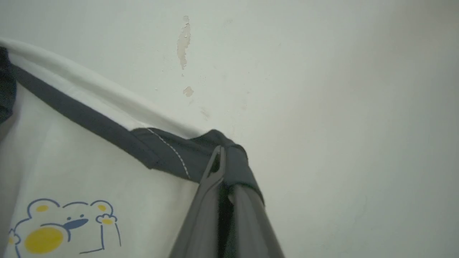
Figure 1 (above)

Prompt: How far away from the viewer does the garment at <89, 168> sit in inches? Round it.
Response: approximately 7in

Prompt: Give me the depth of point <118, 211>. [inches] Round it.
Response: approximately 7in

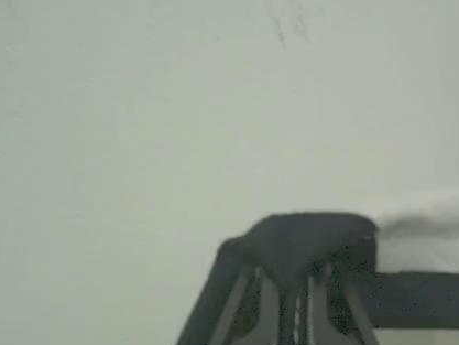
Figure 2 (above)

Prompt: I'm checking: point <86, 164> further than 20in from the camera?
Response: no

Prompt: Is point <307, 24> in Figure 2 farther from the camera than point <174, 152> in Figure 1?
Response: yes

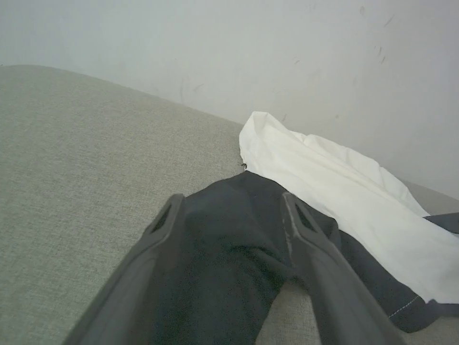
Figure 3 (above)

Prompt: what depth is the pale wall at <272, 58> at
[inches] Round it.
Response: approximately 20in

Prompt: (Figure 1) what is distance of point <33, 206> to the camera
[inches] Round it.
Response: approximately 7in

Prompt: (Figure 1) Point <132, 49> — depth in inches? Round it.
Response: approximately 8in

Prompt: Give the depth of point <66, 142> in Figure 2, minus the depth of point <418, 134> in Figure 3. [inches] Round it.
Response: -15in

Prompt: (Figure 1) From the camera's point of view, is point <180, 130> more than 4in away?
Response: yes

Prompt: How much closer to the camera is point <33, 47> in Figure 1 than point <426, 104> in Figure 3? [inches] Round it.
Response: 14in

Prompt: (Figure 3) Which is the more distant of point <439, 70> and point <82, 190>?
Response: point <439, 70>

